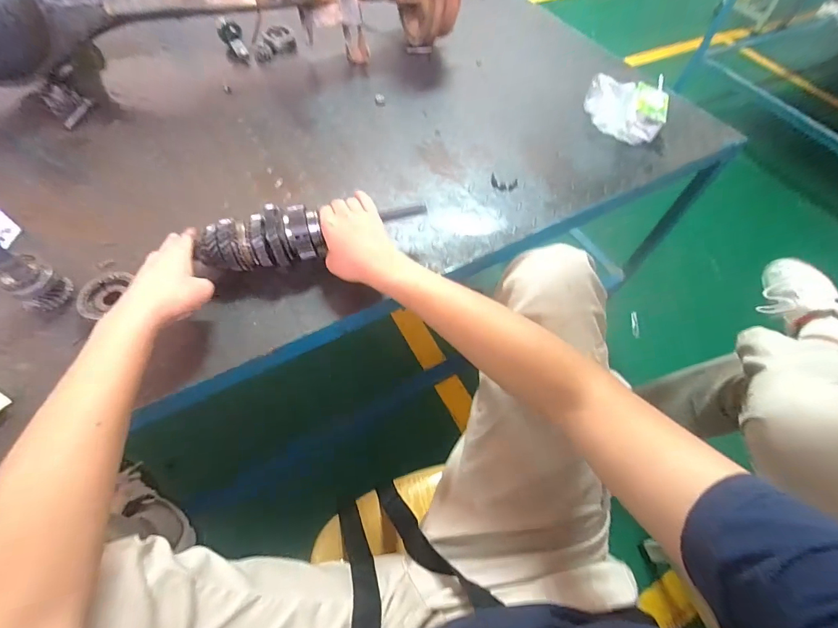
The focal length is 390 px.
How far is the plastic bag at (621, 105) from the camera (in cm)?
69.7
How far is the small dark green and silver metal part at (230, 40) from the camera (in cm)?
79.3
